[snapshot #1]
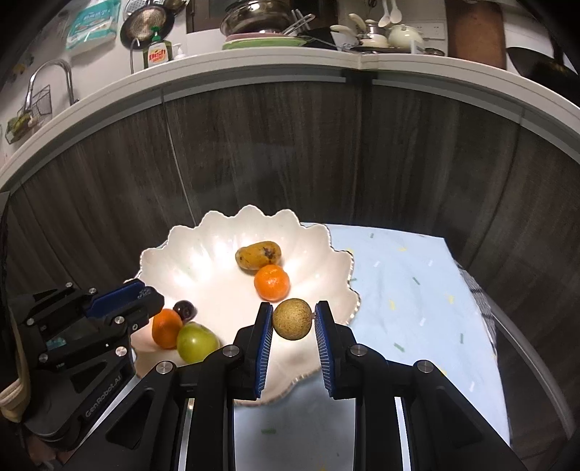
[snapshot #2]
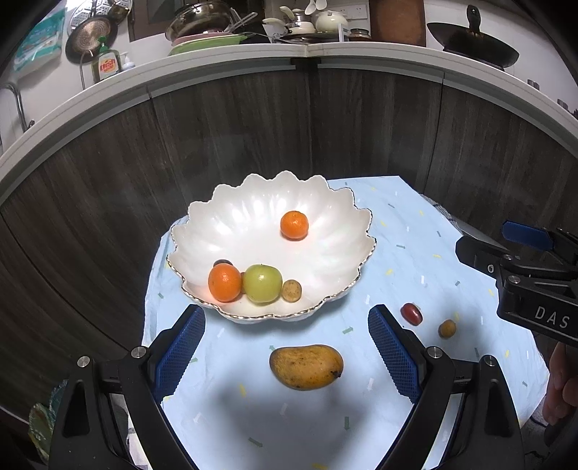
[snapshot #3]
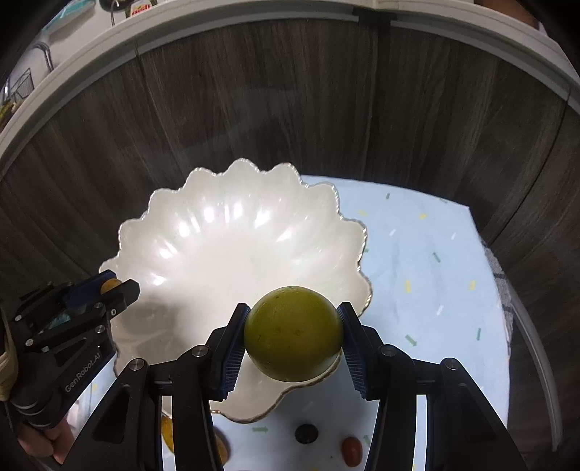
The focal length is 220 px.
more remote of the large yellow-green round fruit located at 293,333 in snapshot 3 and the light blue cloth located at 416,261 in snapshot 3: The light blue cloth
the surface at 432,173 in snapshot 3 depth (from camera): 357 mm
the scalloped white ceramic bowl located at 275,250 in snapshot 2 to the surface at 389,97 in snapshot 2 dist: 443 mm
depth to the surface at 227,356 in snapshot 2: 231 mm
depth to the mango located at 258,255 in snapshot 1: 284 mm
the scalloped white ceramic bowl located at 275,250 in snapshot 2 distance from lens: 343 mm
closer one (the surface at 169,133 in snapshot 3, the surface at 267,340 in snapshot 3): The surface at 267,340 in snapshot 3
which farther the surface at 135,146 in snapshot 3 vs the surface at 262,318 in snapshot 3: The surface at 135,146 in snapshot 3
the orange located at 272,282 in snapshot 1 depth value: 267 mm
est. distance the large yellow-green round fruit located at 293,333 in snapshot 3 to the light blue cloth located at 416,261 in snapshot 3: 222 mm
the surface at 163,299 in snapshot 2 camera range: 282 mm
